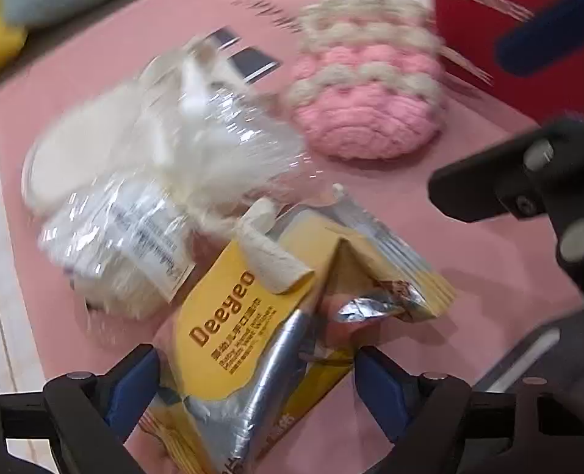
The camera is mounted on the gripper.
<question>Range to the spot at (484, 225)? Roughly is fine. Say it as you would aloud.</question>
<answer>Nineteen centimetres.</answer>
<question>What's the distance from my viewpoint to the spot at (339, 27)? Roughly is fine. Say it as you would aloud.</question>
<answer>Twenty-two centimetres.</answer>
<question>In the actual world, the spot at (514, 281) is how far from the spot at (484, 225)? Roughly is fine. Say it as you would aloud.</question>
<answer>Three centimetres.</answer>
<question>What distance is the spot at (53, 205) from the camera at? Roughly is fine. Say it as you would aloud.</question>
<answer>Twenty-three centimetres.</answer>
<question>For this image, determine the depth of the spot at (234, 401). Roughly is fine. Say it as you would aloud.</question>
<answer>Twelve centimetres.</answer>
